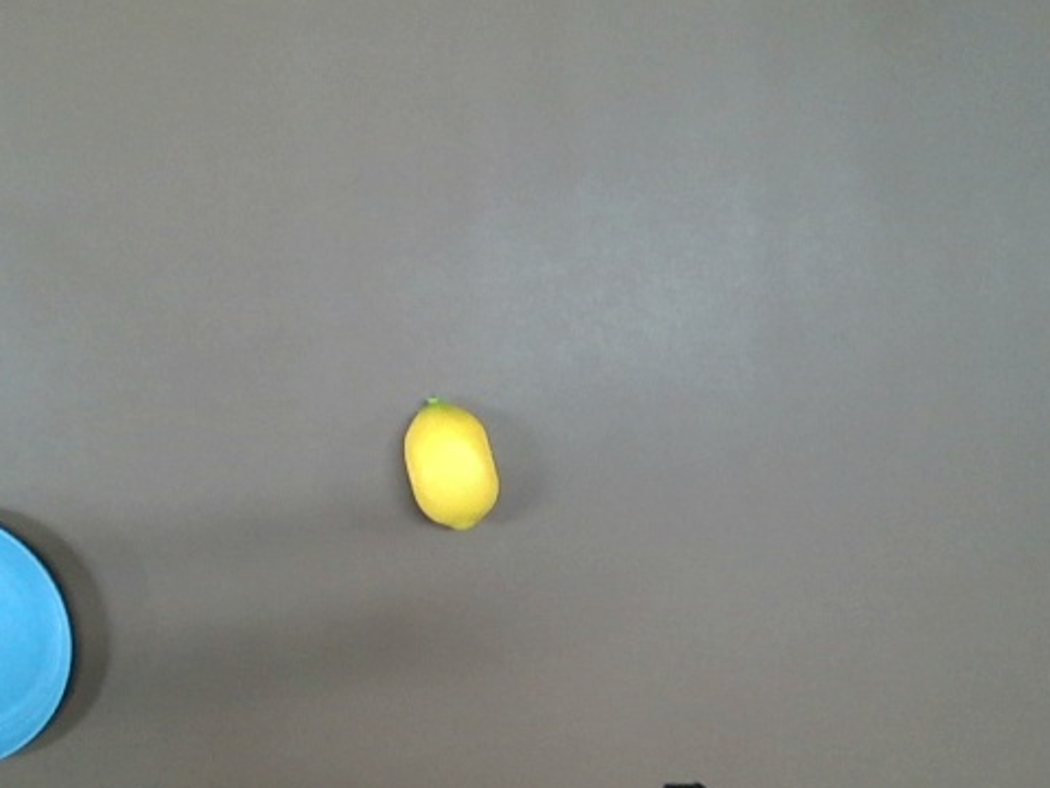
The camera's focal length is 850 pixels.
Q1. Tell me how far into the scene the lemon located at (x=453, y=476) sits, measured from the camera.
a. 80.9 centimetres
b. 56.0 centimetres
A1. b

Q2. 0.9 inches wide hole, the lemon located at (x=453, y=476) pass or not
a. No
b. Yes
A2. a

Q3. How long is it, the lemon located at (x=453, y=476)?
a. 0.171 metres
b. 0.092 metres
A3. b

